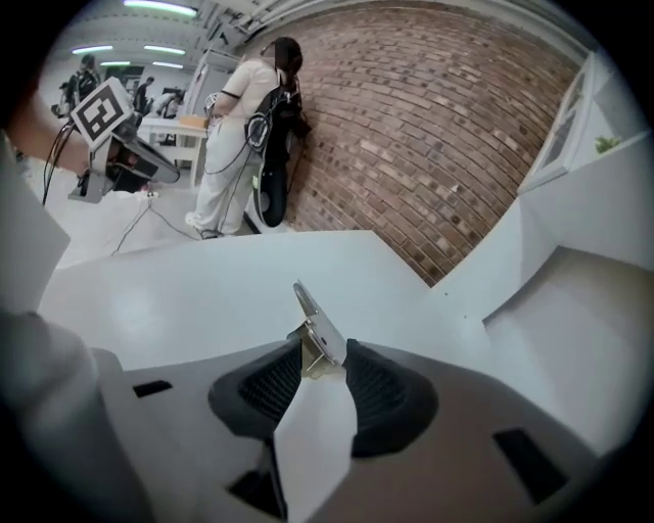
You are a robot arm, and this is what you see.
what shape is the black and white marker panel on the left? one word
Square

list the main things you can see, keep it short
Gripper fingers, metal piece, white surface, brick wall, people, marker, cables, ceiling lights

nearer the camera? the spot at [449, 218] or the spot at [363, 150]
The spot at [449, 218]

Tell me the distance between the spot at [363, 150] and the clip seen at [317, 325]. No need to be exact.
89 cm

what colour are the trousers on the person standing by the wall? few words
White

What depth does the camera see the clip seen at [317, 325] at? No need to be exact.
17 cm

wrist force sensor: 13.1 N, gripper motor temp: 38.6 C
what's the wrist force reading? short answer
13.1 N

